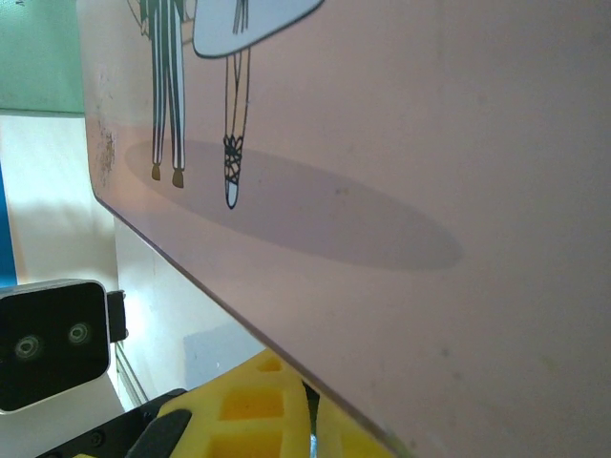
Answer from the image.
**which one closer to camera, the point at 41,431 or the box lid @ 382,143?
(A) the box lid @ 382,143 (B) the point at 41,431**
(A)

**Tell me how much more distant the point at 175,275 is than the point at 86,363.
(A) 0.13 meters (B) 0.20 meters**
(B)

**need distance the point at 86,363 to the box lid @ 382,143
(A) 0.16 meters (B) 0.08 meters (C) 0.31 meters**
(A)

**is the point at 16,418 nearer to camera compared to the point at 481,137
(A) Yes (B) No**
(B)

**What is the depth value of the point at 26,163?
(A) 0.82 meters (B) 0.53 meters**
(B)

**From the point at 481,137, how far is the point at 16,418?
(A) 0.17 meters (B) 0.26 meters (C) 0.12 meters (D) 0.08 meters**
(A)

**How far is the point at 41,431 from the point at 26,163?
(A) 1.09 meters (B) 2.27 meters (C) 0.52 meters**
(C)

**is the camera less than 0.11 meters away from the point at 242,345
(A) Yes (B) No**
(B)

